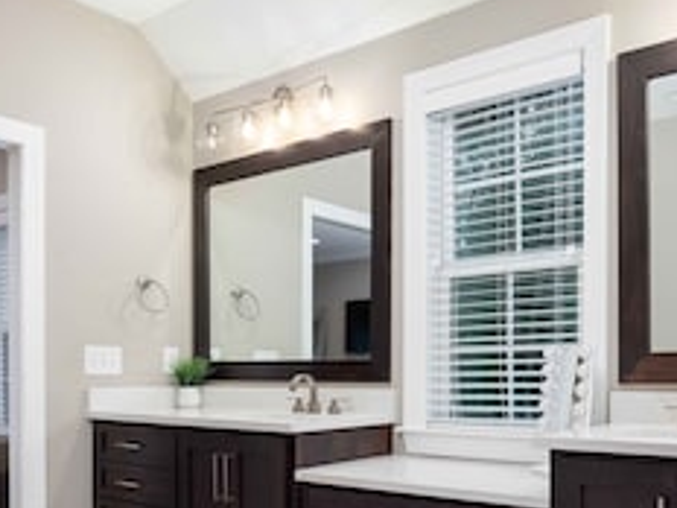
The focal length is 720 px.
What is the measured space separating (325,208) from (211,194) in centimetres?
81

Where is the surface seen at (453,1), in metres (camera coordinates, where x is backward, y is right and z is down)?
(-2.94, 0.48, -0.95)

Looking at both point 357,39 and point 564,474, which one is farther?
point 357,39

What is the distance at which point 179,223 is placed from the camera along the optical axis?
3898mm

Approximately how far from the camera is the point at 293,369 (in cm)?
335

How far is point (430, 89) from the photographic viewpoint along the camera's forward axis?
117 inches

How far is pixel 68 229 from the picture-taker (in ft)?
11.5

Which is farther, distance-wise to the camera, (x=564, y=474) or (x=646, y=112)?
(x=646, y=112)

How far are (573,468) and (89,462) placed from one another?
7.97ft

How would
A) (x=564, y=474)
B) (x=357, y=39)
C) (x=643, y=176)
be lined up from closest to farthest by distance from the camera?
(x=564, y=474), (x=643, y=176), (x=357, y=39)

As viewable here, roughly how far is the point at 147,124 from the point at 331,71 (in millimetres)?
1031

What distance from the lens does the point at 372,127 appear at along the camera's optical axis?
3.16 meters

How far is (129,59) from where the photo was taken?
3.84m

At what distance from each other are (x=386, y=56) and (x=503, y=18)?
563 mm

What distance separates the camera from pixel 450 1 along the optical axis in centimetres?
295

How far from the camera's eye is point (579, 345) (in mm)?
2403

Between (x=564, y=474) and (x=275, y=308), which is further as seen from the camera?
(x=275, y=308)

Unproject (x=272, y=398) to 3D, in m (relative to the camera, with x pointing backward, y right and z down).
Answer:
(-3.43, -0.29, 0.71)

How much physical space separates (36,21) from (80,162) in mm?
606

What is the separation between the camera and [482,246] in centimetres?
279

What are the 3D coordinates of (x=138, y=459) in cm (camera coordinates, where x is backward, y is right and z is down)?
(-319, -85, 93)

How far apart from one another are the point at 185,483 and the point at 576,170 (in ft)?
6.47

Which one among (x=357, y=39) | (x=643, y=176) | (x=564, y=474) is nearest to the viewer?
(x=564, y=474)
